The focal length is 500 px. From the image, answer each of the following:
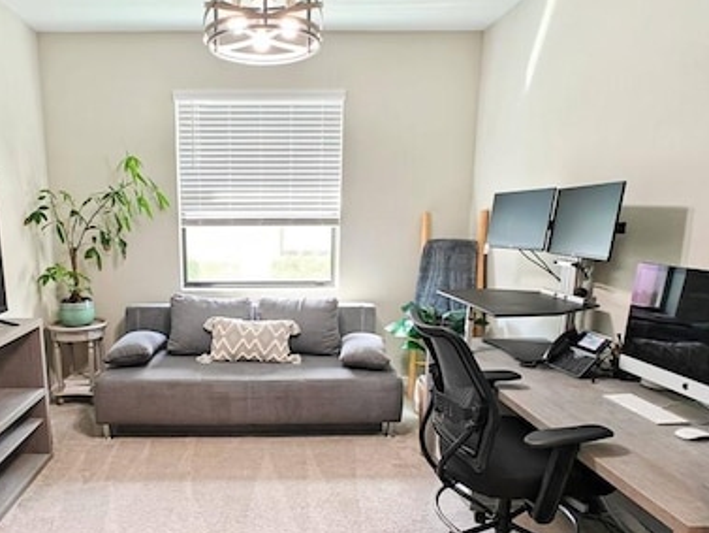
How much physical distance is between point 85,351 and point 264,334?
153 centimetres

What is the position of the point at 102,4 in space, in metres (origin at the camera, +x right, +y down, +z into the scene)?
(-1.59, -1.63, 3.03)

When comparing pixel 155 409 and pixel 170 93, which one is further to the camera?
pixel 170 93

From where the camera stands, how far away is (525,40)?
342 centimetres

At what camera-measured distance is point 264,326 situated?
135 inches

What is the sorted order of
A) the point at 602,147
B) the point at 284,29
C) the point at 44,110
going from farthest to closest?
1. the point at 44,110
2. the point at 602,147
3. the point at 284,29

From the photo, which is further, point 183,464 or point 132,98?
point 132,98

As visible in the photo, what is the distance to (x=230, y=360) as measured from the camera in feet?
10.9

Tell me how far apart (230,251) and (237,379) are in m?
1.25

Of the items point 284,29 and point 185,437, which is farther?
point 185,437

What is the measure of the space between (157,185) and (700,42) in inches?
124

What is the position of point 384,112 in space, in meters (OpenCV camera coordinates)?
(0.18, -1.14, 3.98)

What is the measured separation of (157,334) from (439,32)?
301cm

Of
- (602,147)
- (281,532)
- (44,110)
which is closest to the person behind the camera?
(281,532)

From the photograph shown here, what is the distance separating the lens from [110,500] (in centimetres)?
229

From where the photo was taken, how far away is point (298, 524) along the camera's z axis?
2.26 metres

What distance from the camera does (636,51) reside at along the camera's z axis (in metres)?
2.49

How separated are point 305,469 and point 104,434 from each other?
1.34 metres

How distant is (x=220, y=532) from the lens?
2142 millimetres

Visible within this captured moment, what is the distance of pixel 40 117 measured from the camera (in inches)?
135

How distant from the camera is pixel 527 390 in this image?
6.90ft

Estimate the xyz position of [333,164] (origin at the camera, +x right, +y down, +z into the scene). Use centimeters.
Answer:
(-20, -76, 394)

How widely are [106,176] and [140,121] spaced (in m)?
0.49
